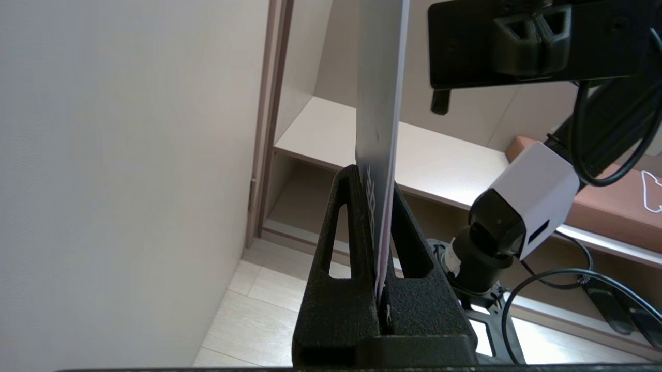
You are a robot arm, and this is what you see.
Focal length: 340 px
Checking: how far is pixel (404,127) from my camera right now?
=> approximately 127.0 cm
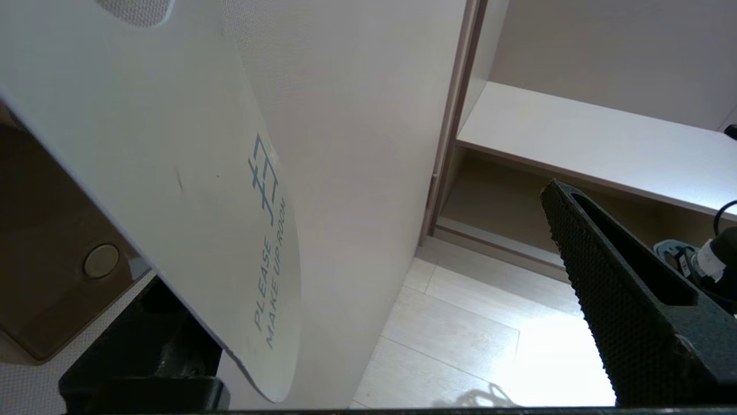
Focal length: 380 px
Checking: how far is pixel (540,90) from my camera right now?
=> approximately 128.3 cm
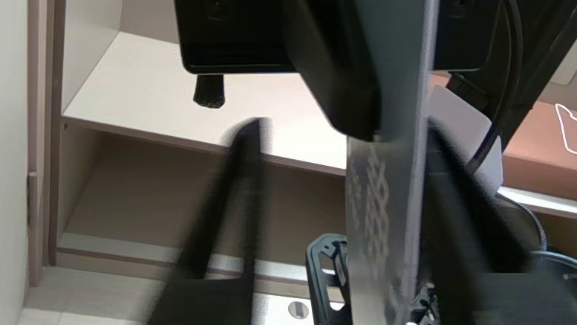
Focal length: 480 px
Checking: how far is pixel (121,256) from my camera right now?
=> approximately 106.0 cm
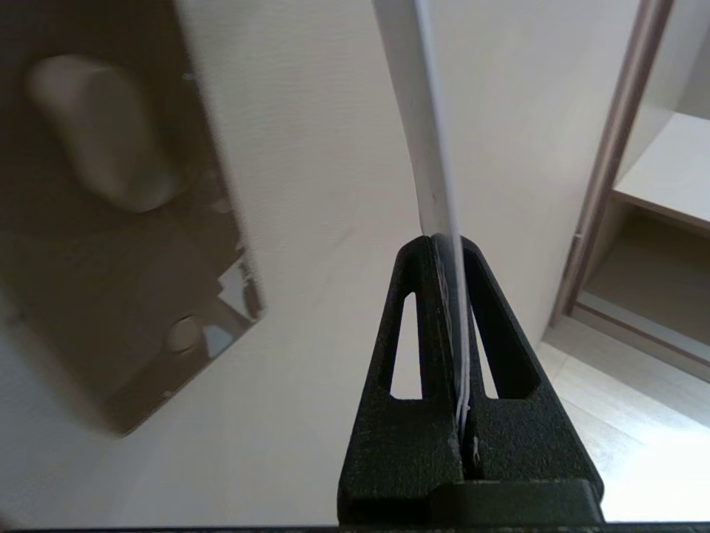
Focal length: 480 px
Checking: how far is pixel (696,171) from my camera right now?
=> approximately 97.3 cm
